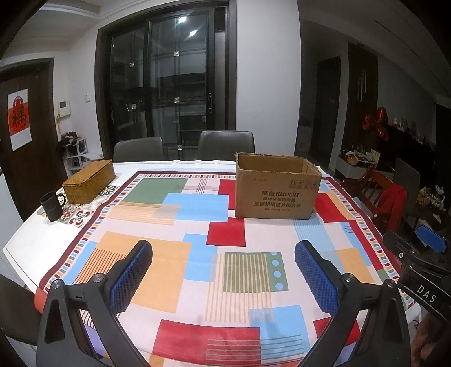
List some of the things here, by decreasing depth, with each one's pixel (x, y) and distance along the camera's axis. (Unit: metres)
black chair: [213, 145], 1.116 m
black chair: [150, 149], 0.973 m
brown woven box: [85, 185], 0.513 m
cardboard box: [267, 186], 0.427 m
patterned tablecloth: [219, 288], 0.302 m

